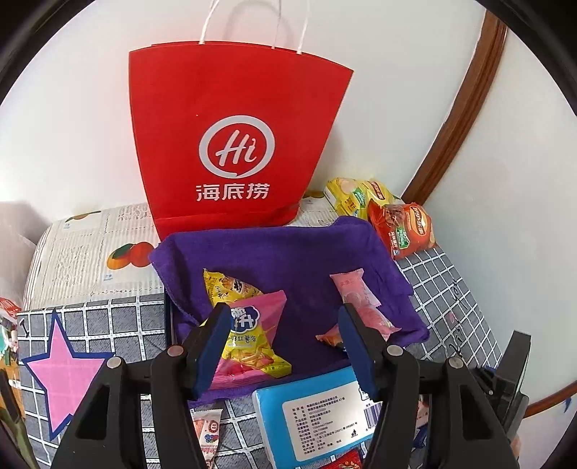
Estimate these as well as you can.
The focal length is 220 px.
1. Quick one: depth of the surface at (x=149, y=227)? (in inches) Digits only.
12.4
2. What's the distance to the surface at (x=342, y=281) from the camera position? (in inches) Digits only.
12.1
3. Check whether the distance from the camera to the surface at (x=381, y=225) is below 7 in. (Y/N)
N
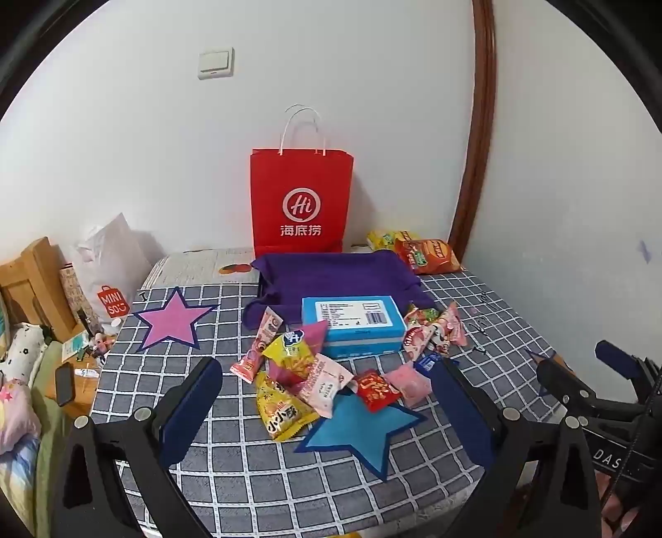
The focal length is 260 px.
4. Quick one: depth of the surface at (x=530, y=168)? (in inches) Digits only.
19.5
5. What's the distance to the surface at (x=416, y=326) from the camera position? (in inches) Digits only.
16.0
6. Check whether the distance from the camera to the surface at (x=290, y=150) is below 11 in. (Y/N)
N
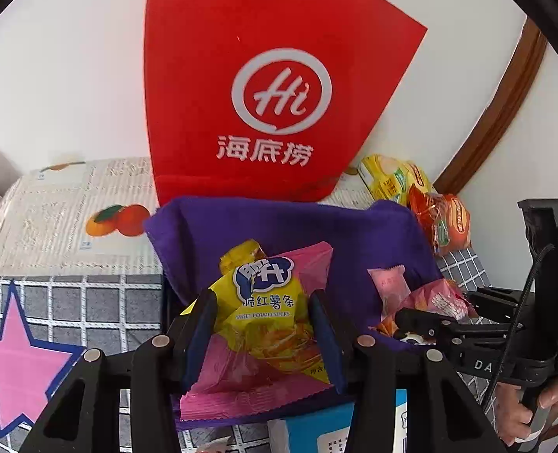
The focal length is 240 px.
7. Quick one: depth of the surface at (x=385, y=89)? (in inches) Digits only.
7.3
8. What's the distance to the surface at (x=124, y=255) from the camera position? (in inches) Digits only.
8.2
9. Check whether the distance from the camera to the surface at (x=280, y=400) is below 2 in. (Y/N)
N
